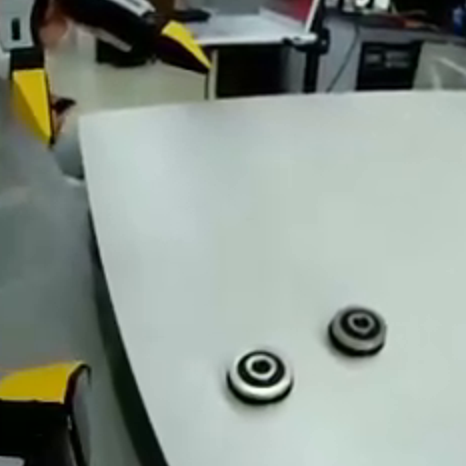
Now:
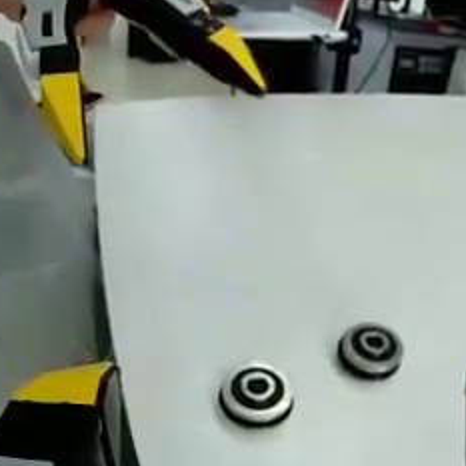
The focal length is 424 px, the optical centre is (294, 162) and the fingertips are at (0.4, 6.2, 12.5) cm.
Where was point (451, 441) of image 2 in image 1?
[444, 416]
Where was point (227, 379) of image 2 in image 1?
[232, 361]
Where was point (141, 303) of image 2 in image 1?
[144, 299]
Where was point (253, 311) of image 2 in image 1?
[248, 300]
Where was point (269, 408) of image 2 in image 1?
[272, 386]
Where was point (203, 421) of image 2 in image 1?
[213, 400]
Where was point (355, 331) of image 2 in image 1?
[343, 313]
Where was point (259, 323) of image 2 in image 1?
[254, 310]
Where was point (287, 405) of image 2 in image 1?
[287, 383]
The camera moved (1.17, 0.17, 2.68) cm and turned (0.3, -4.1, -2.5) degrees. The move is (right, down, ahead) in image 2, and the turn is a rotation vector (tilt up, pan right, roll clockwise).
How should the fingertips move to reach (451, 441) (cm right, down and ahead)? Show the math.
Match in image 1: (444, 416)
Lens distortion: too large to triangulate
Depth by eye ≈ 21.2 cm
Right of the camera ≈ 9.9 cm
Down from the camera ≈ 17.6 cm
From the fingertips = (right, down, depth) − fingertips = (9.9, 17.6, 21.2) − (0.4, 6.2, 12.5) = (9.5, 11.4, 8.7) cm
Between the fingers? no
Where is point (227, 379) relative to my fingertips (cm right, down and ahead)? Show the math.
Match in image 1: (232, 361)
Lens distortion: significant, but it mostly cancels in the depth
With the camera's turn undone = (232, 361) rotated by (-0.3, 4.1, 2.5) degrees = (254, 360)
Shift in x = 254 − 227 = 27 px
Pixels from centre = 254 − 294 = -40 px
Depth = (focal length × move right − pixels from centre × move ahead) / shift = (424 × 1.17 − (-40) × 2.68) / 27 = (496.08 − (-107.2)) / 27 = 603.28 / 27 = 22.3 cm
Right of the camera ≈ -3.9 cm
Down from the camera ≈ 12.7 cm
From the fingertips = (right, down, depth) − fingertips = (-3.9, 12.7, 22.3) − (0.4, 6.2, 12.5) = (-4.3, 6.5, 9.8) cm
Between the fingers? no
